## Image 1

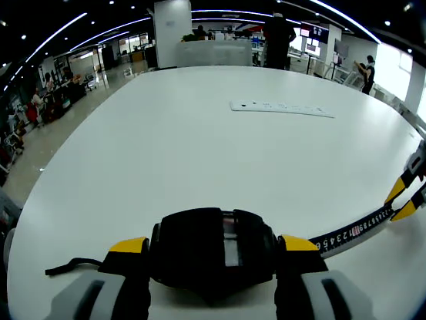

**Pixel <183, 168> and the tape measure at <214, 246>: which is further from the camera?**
pixel <183, 168>

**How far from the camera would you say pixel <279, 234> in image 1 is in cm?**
14.6 centimetres

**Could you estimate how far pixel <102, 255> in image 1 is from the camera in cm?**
12.3 centimetres

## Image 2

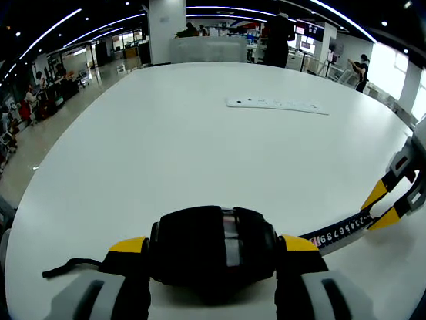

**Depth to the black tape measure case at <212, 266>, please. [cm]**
6.6 centimetres

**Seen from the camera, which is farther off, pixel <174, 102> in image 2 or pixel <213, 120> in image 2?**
pixel <174, 102> in image 2

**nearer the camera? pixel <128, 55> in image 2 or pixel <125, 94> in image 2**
pixel <125, 94> in image 2

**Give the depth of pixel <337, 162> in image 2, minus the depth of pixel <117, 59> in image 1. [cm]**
-380.7 centimetres

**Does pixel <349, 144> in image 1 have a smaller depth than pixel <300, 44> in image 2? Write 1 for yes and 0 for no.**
1

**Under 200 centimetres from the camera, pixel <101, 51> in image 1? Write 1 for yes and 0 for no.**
0

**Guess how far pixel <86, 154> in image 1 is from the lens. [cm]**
25.1 centimetres

